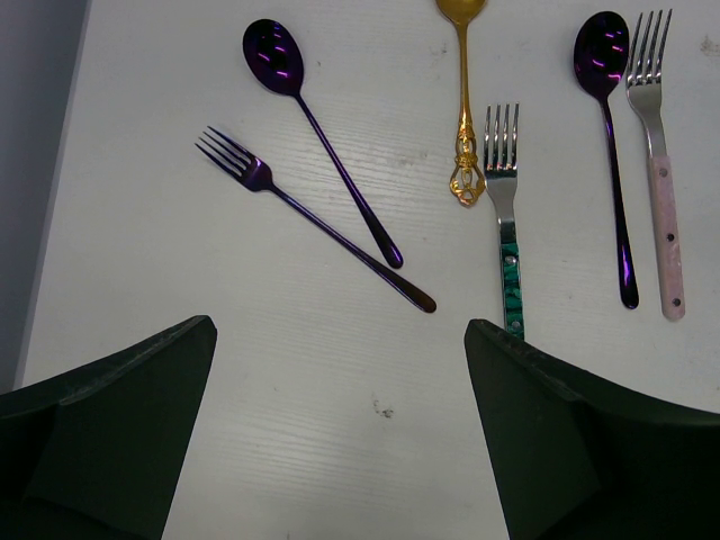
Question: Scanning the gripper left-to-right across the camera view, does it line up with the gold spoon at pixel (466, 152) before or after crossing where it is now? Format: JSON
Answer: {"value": "after"}

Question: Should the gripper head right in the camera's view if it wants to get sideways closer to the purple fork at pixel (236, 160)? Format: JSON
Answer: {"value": "no"}

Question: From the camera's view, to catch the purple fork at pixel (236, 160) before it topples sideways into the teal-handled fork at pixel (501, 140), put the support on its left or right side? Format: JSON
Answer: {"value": "right"}

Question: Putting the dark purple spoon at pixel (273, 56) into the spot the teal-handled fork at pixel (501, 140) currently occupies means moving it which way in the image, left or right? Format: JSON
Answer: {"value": "right"}

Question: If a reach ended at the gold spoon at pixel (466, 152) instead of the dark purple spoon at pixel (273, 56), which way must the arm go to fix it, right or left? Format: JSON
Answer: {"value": "left"}

